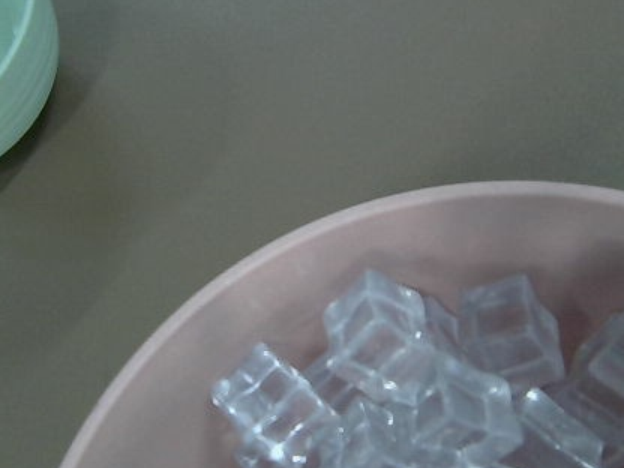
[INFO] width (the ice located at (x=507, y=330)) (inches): 0.9
